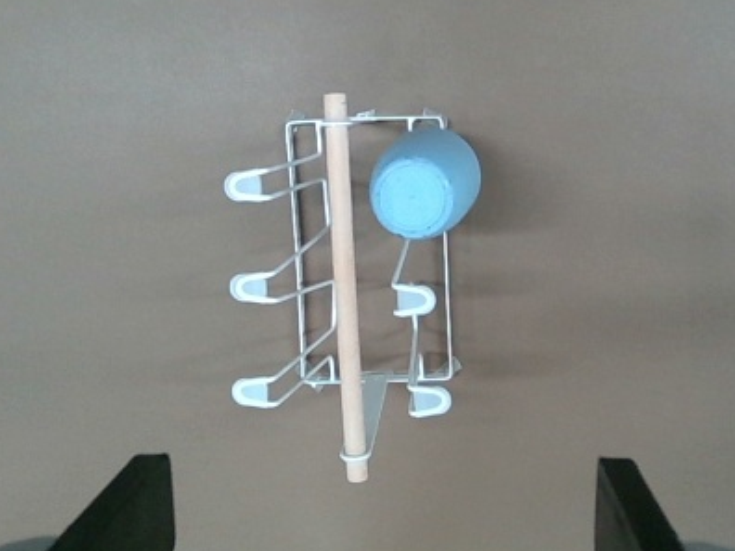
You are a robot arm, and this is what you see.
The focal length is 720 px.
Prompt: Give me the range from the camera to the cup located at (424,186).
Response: 44.9 centimeters.

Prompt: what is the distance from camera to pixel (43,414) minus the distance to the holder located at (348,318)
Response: 23.3 centimeters.

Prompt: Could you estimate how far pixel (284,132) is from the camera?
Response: 61.2 centimeters.

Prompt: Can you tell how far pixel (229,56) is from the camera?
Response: 60.5 centimeters.

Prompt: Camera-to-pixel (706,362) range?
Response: 61.3 centimeters.

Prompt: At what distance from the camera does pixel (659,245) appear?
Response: 59.6 centimeters.

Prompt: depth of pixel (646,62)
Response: 56.7 centimeters.

